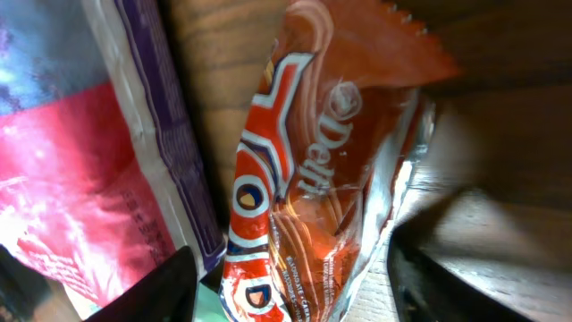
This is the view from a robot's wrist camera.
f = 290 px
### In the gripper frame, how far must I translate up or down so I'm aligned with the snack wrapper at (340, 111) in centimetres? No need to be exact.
up 5 cm

